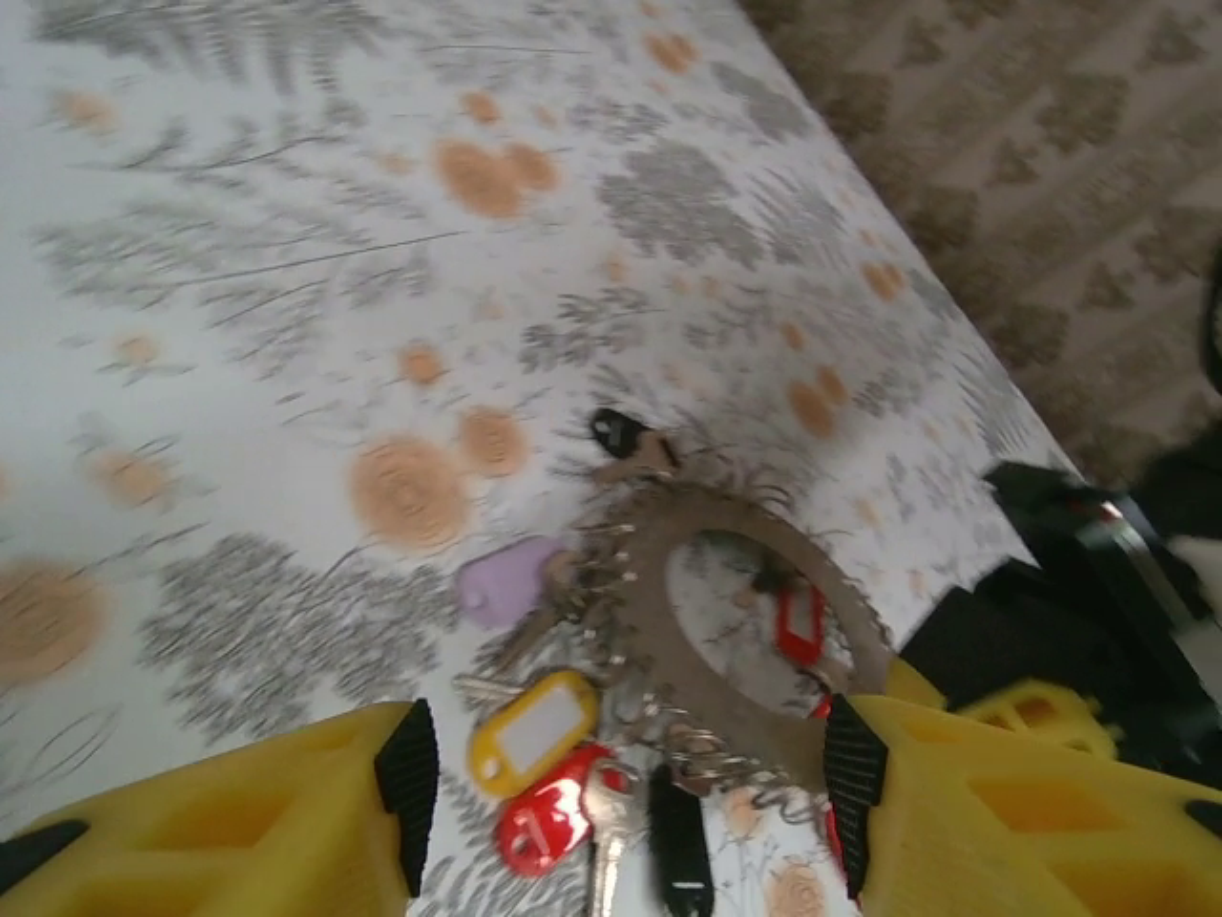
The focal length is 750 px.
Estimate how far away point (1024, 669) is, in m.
0.202
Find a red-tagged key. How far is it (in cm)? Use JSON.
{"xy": [541, 826], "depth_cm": 21.6}
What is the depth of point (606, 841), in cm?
22.8
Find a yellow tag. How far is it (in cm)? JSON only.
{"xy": [531, 734], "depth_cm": 23.0}
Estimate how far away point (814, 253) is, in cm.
54.1
